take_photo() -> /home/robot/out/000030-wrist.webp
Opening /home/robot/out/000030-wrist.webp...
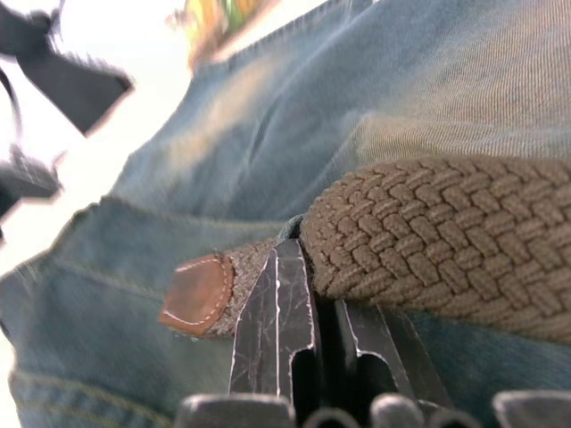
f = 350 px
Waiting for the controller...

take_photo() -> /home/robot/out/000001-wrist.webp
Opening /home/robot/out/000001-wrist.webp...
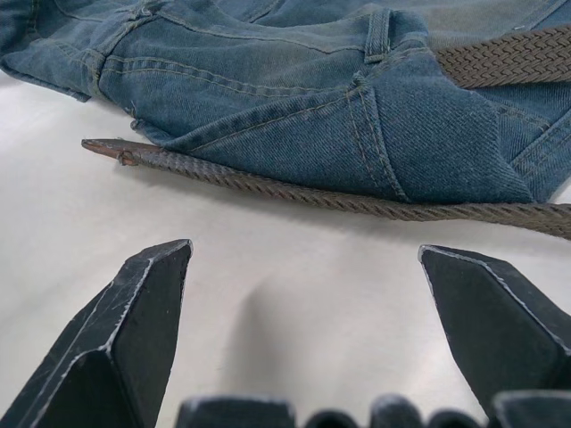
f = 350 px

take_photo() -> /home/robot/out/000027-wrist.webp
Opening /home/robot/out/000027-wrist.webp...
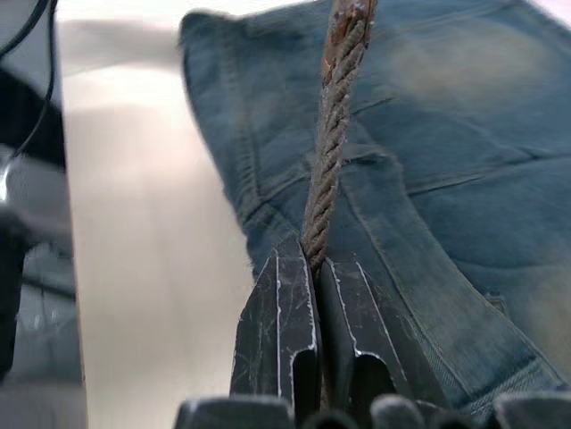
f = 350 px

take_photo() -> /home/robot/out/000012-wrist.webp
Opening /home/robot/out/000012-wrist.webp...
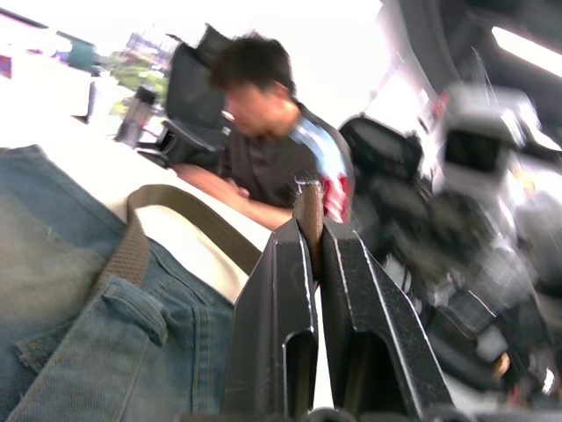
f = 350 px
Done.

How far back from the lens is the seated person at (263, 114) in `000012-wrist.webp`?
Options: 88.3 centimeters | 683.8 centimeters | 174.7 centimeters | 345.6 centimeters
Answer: 88.3 centimeters
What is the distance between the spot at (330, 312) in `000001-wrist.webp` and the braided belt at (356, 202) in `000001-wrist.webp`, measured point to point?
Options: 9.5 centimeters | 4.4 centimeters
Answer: 4.4 centimeters
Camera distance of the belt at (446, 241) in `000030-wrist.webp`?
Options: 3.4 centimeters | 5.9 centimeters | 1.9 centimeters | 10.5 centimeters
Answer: 5.9 centimeters
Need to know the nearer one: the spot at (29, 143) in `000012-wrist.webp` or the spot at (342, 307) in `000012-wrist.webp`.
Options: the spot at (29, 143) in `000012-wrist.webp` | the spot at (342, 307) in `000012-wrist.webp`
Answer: the spot at (342, 307) in `000012-wrist.webp`
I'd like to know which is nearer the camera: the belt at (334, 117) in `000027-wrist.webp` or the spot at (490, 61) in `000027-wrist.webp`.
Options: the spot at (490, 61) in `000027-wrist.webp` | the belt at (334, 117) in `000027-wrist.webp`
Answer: the belt at (334, 117) in `000027-wrist.webp`
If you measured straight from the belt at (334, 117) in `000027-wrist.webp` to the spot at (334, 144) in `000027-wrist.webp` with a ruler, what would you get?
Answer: 0.6 centimeters
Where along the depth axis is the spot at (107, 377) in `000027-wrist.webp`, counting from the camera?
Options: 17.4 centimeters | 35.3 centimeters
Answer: 17.4 centimeters
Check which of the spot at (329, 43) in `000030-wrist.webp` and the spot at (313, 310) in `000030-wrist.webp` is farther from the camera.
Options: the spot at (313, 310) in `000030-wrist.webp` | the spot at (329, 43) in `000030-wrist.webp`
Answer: the spot at (329, 43) in `000030-wrist.webp`
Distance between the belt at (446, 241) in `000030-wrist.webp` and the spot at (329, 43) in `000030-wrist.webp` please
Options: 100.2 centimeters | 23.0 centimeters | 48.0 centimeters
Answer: 23.0 centimeters
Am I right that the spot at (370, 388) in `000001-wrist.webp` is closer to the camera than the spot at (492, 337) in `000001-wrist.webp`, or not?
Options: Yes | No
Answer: No
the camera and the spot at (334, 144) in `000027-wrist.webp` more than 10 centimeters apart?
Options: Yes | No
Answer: No
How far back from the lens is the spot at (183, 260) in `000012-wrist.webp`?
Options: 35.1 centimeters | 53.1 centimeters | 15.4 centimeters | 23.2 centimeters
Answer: 35.1 centimeters
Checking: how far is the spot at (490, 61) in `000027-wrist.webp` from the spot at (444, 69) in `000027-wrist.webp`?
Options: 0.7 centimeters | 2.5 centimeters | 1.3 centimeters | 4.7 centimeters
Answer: 4.7 centimeters
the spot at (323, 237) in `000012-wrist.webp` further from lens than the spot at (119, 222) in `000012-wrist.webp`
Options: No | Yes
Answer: No
